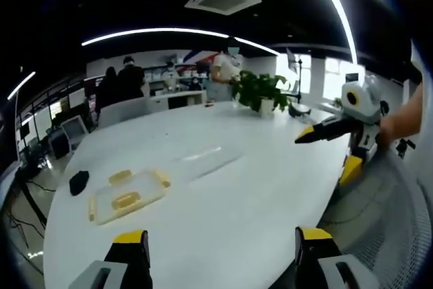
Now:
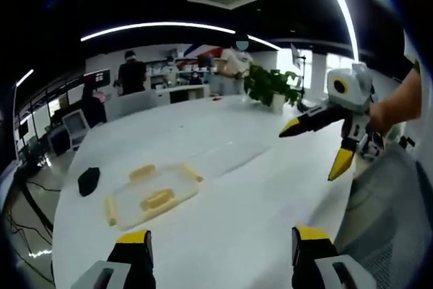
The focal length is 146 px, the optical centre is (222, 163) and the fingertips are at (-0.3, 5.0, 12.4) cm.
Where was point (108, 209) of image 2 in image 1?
[89, 207]
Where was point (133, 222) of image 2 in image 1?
[106, 218]
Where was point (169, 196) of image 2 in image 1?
[135, 198]
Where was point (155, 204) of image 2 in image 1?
[123, 205]
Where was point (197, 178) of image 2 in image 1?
[164, 183]
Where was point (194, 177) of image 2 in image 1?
[161, 182]
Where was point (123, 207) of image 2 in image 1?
[101, 206]
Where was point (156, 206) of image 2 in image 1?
[125, 206]
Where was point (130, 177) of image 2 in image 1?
[110, 180]
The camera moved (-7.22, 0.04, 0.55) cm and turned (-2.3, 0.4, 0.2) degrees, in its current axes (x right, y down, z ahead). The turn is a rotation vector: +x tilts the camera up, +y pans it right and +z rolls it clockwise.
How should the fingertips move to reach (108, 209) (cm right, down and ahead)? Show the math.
In image 1: (89, 207)
Lens distortion: too large to triangulate
Depth by eye: about 20.1 cm
Right of the camera: about -21.4 cm
Down from the camera: about 8.6 cm
Offset = (right, down, depth) - fingertips = (-21.4, 8.6, 20.1) - (-0.3, 5.0, 12.4) = (-21.1, 3.6, 7.7) cm
Between the fingers? no
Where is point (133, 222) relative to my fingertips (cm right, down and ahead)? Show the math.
In image 1: (106, 218)
Lens distortion: too large to triangulate
Depth by eye: about 19.8 cm
Right of the camera: about -14.9 cm
Down from the camera: about 9.9 cm
Offset = (right, down, depth) - fingertips = (-14.9, 9.9, 19.8) - (-0.3, 5.0, 12.4) = (-14.6, 4.9, 7.4) cm
Between the fingers? no
